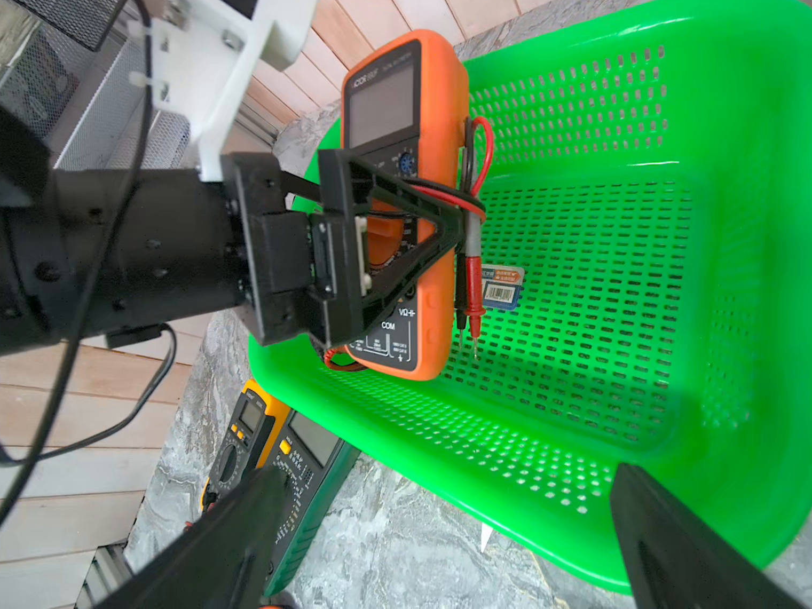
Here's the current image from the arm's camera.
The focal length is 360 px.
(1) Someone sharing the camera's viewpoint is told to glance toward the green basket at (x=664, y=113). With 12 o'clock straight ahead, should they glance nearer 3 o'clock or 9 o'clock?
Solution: 3 o'clock
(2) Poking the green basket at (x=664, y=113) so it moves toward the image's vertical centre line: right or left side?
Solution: right
